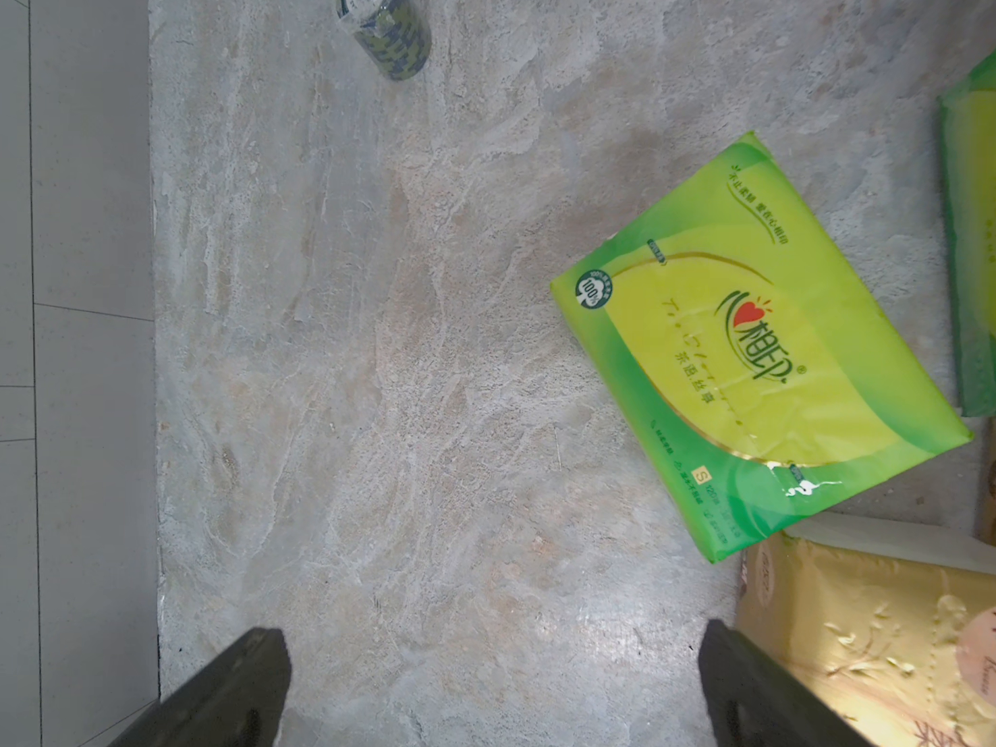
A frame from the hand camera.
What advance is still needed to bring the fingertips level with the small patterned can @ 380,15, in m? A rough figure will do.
0.24 metres
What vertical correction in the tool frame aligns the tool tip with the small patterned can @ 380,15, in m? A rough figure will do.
0.14 metres up
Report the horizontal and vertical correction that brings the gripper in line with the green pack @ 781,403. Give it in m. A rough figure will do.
0.10 metres right / 0.01 metres up
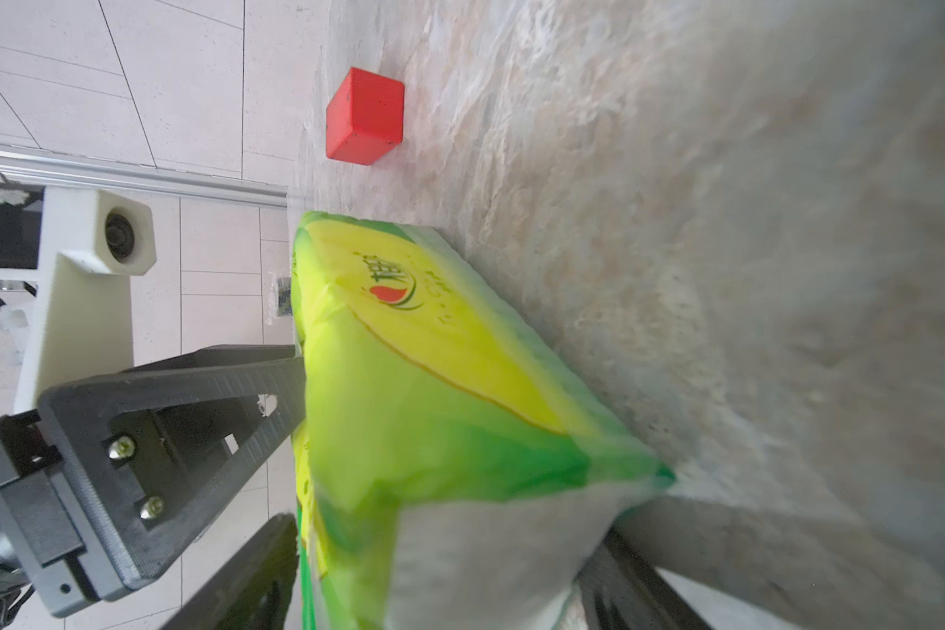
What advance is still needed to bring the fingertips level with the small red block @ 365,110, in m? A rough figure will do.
0.16 metres
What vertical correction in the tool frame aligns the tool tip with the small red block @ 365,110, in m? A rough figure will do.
0.09 metres up
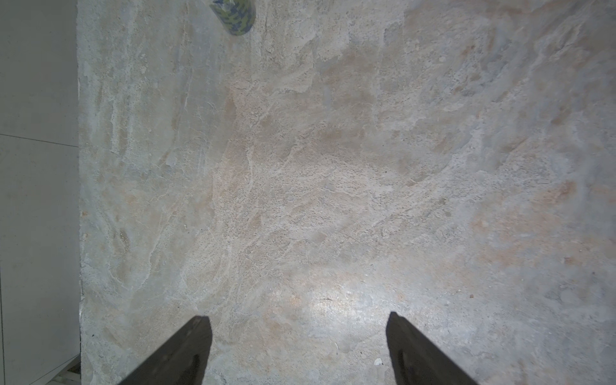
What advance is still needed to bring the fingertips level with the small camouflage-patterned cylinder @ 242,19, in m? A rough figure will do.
0.21 metres
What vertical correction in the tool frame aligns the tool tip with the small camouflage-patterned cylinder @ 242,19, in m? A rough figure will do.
0.14 metres up
